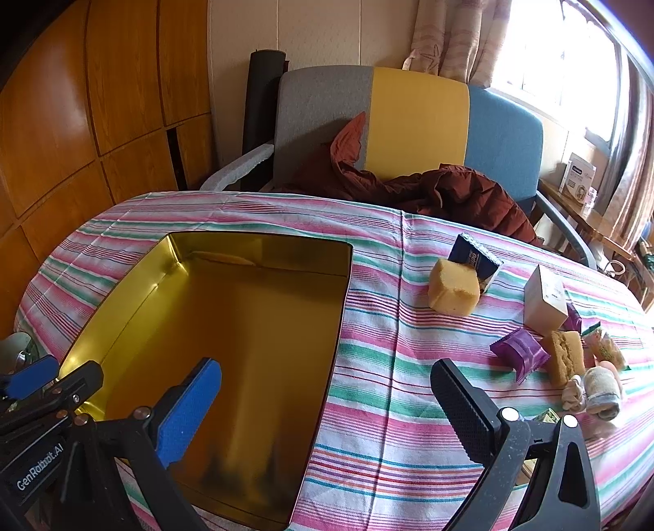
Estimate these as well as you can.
The dark blue packet at pixel (474, 255): more than 12 cm from the lens or not? Format: JSON
Answer: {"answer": true}
Let me know the depth of the yellow sponge cube at pixel (454, 292). Use centimeters. Format: JSON
Answer: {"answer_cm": 25}
How much distance separates the camera from the dark red padded jacket at pixel (450, 190)? Use centimeters. Format: JSON
Answer: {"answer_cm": 55}
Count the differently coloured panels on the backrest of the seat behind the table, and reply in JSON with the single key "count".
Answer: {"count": 3}
Would you say the shiny gold rectangular metal tin at pixel (229, 343) sits under 51 cm away from the camera? Format: JSON
Answer: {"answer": true}
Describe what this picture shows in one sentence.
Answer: Black gripper arms reach over a table with a striped cloth, which holds a large shiny gold tray and a scatter of small items such as boxes, yellow sponge-like blocks and purple packets, with a multicoloured seat draped with a dark reddish-brown garment behind it.
